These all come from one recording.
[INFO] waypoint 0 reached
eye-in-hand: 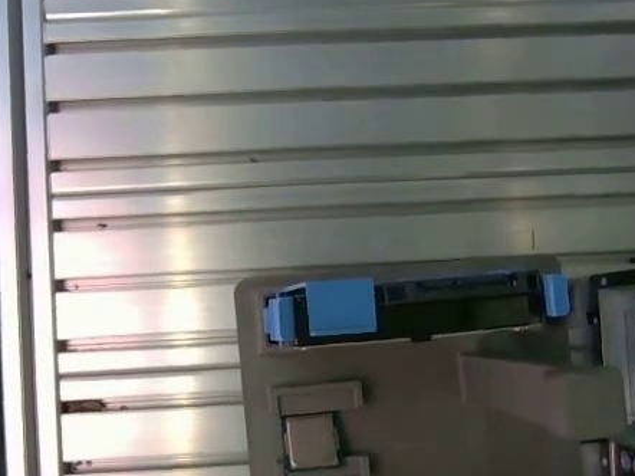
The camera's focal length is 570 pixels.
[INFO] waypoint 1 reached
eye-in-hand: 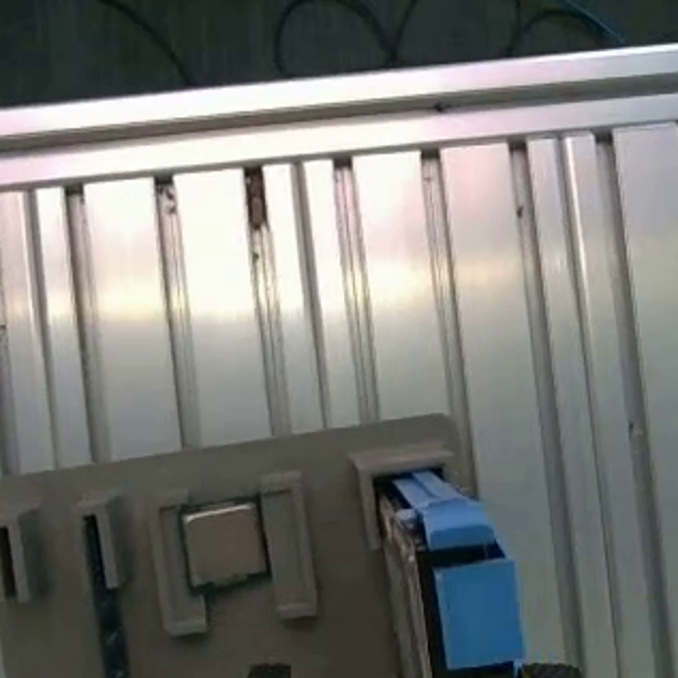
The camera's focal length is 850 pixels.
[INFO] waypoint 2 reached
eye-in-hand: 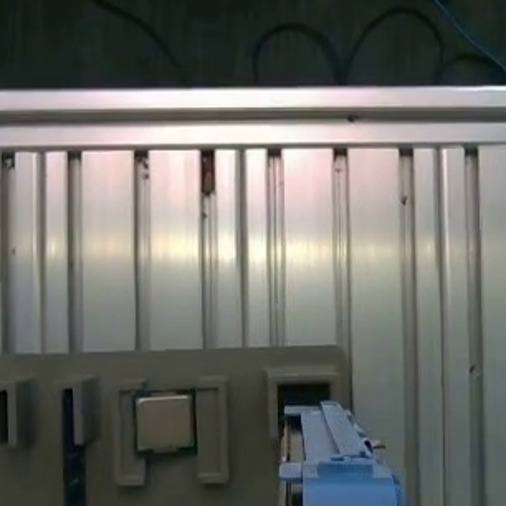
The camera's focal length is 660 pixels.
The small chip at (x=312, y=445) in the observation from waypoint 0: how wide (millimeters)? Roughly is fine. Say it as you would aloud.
thirty-three millimetres

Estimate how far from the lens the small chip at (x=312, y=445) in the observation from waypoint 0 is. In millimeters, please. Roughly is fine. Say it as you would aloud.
three hundred fifty-seven millimetres

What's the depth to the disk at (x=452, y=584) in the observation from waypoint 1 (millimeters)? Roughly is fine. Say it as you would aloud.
two hundred sixteen millimetres

